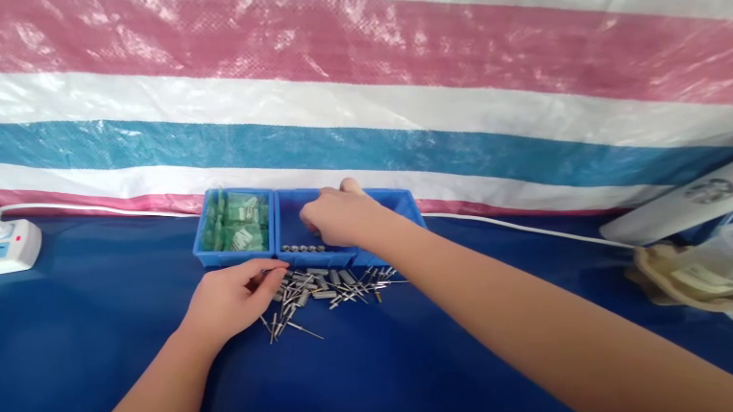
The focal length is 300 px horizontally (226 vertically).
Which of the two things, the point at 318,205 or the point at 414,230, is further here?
the point at 318,205

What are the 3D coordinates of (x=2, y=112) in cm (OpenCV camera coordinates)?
(-35.9, -13.5, 24.6)

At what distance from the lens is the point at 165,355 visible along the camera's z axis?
21.2 centimetres

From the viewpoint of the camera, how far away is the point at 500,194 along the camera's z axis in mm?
524

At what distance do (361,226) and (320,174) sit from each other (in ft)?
0.505

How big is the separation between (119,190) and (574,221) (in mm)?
728

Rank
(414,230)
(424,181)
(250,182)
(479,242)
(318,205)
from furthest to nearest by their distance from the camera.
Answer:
(479,242) → (424,181) → (250,182) → (318,205) → (414,230)

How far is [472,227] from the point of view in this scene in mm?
565

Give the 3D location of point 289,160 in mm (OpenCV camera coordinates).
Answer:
(-99, -79, 405)

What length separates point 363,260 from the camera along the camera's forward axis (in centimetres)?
40.7

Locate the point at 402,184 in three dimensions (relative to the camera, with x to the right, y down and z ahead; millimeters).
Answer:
(47, -39, 490)

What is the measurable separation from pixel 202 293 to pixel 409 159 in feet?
1.116

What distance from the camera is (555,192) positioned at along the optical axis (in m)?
0.527

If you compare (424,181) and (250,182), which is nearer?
(250,182)

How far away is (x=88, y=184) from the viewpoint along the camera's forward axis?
13.20 inches

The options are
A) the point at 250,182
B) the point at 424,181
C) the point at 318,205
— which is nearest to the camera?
the point at 318,205

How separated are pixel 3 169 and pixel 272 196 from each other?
0.365 meters

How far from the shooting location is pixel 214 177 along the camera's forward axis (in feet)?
1.290

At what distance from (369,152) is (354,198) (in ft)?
0.377

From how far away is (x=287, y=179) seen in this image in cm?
42.6

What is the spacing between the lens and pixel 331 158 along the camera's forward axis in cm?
42.1

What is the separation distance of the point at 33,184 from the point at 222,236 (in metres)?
0.284
